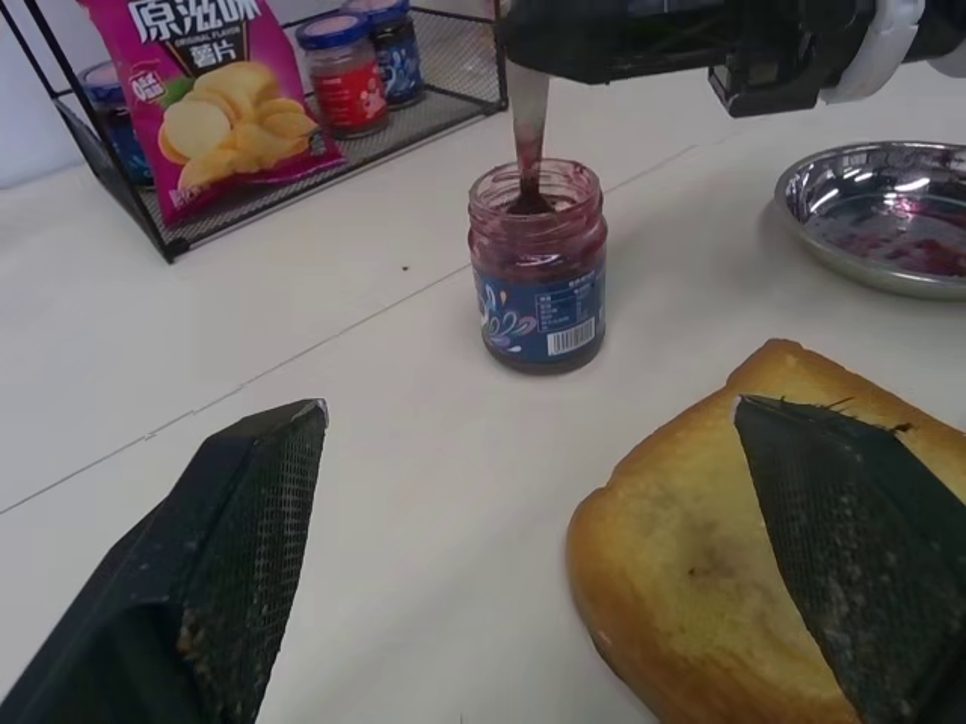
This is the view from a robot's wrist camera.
estimated width of the jam: 5.4 cm
depth at the jam: 23.1 cm
the jam-smeared metal dish range from camera: 33.5 cm
approx. length of the jam: 8.6 cm
dist the jam to the jam-smeared metal dish: 20.9 cm
